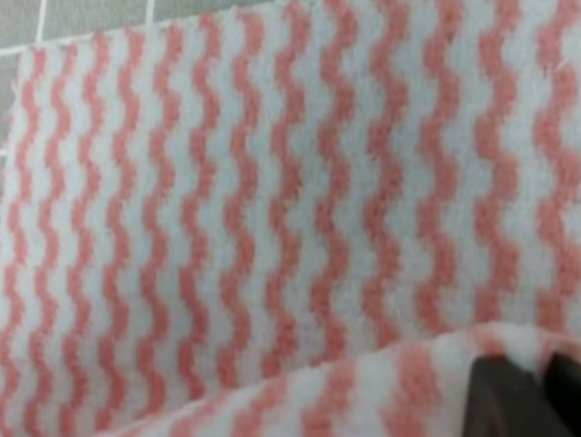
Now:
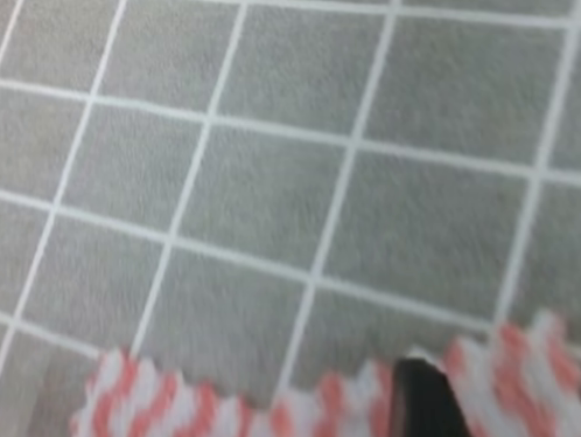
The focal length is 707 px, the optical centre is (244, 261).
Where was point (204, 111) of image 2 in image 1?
out of view
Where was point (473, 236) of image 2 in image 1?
out of view
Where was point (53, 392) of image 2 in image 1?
out of view
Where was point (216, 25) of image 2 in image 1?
out of view
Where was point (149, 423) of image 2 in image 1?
[63, 76]
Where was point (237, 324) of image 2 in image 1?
out of view
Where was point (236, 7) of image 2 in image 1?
out of view
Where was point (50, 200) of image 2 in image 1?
out of view
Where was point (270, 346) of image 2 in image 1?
out of view
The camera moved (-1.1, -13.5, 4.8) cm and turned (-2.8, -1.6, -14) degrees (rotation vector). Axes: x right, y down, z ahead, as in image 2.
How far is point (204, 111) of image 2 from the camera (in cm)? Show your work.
Same point in image 1: out of view, so can't triangulate
Depth by eye ≈ 21.5 cm
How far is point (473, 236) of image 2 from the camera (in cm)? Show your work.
Same point in image 1: out of view, so can't triangulate
Depth by eye ≈ 17.5 cm
